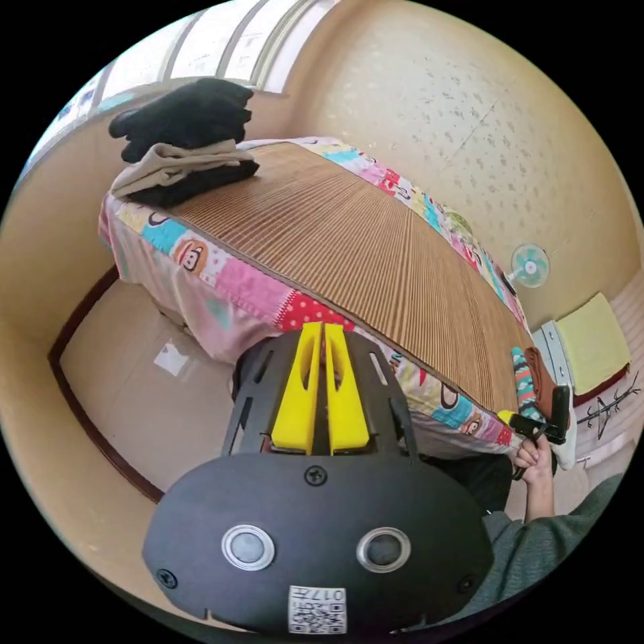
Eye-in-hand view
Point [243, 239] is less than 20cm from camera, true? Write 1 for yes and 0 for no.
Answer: 0
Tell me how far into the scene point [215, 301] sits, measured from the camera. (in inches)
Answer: Roughly 14.3in.
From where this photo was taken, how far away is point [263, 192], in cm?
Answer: Roughly 49.1cm.
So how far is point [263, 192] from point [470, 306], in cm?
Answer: Roughly 93.2cm.
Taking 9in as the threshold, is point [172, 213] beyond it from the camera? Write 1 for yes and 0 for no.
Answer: 1
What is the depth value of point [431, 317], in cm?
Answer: Roughly 50.3cm.
